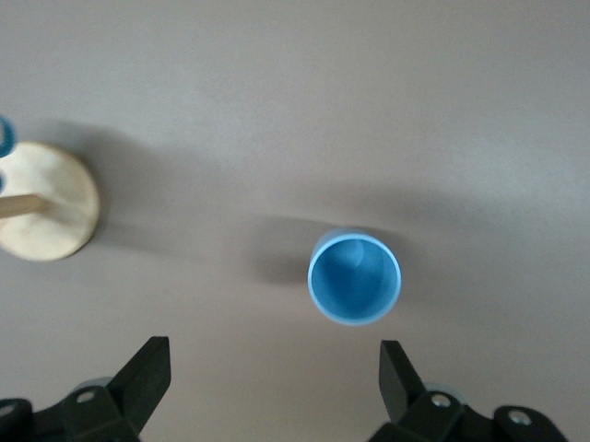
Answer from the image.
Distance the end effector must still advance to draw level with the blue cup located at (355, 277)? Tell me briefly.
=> 23.2 cm from the fingertips.
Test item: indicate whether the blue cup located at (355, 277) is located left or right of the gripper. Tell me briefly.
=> It's right for the blue cup located at (355, 277).
